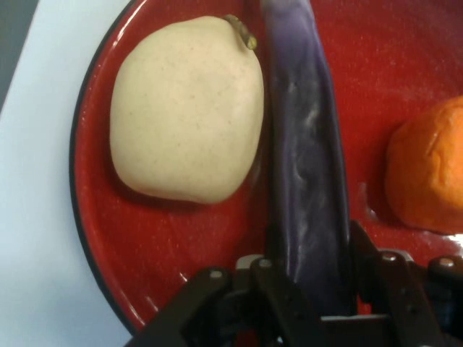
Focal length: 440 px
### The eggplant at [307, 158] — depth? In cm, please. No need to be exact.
17 cm

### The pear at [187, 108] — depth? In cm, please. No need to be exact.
17 cm

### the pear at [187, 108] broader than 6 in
no

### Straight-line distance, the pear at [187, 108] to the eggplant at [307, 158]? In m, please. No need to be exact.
0.05 m

